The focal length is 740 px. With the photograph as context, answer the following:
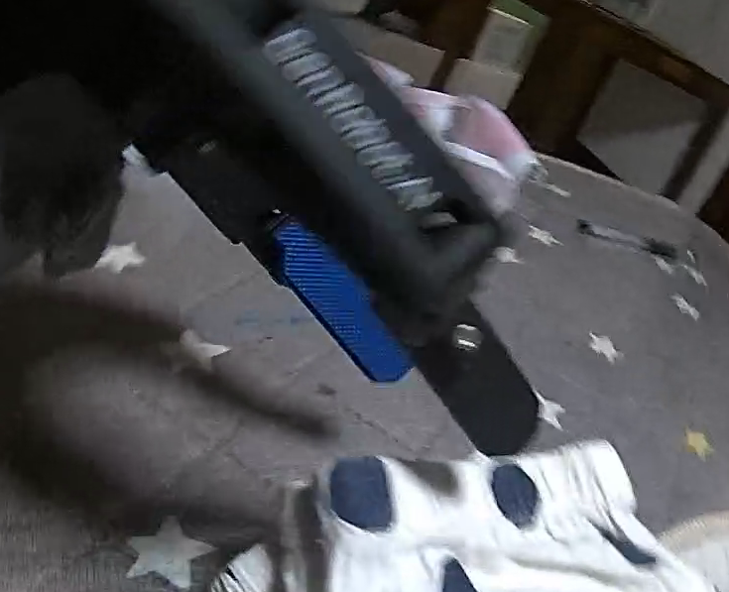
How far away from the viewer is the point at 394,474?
183mm

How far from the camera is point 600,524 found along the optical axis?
20.3 cm

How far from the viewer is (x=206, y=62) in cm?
11.5

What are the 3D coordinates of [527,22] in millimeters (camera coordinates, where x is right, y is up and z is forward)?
(920, 1613, 3999)

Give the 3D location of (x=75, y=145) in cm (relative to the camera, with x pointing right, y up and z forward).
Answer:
(-5.5, 3.2, 13.5)

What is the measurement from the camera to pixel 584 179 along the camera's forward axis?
2.152 ft

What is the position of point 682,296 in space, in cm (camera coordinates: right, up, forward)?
(23.5, 0.9, 51.5)

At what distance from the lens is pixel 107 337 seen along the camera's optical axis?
0.255m

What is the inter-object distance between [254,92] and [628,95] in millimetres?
3048

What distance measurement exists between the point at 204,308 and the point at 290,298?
40 mm

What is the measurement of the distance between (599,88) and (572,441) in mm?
2964

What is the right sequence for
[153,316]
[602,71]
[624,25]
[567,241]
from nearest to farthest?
1. [153,316]
2. [567,241]
3. [624,25]
4. [602,71]

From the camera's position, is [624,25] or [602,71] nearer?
[624,25]

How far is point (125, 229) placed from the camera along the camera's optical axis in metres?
0.317

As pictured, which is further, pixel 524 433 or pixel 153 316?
pixel 153 316

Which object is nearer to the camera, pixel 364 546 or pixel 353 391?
pixel 364 546

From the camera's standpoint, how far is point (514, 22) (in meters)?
4.030

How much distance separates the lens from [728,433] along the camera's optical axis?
1.220ft

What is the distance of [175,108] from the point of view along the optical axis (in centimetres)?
13.3

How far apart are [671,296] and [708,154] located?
2.302 meters

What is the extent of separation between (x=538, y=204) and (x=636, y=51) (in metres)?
2.013

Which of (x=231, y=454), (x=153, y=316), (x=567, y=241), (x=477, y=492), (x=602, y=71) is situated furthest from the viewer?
(x=602, y=71)

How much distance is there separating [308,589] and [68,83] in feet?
0.394
